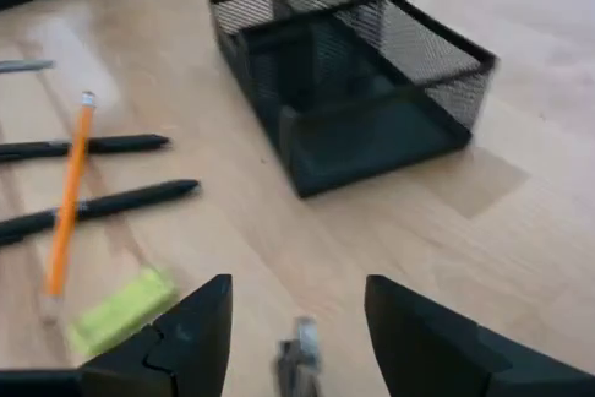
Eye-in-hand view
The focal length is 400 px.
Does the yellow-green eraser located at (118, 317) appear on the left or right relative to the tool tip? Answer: left
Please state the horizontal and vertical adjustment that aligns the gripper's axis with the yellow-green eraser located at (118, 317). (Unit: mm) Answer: left 74, down 46
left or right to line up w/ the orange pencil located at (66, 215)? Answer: left
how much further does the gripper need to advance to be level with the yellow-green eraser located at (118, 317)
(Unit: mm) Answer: 53
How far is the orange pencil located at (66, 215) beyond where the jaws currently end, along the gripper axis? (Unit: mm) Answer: 107
